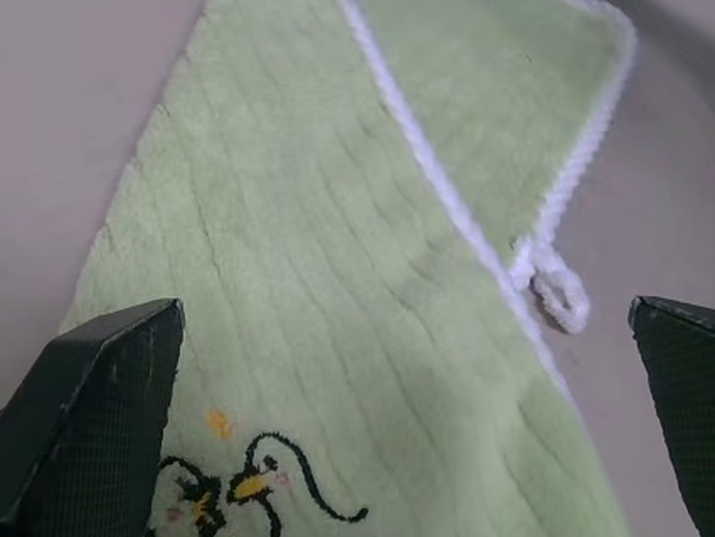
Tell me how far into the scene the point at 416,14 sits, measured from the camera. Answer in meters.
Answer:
0.325 m
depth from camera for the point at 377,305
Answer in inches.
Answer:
7.8 in
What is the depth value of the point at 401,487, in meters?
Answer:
0.168 m
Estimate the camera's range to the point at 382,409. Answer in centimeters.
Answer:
17.9 cm
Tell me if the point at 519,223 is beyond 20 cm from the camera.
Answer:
Yes
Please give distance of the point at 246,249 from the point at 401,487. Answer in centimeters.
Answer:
8.1 cm
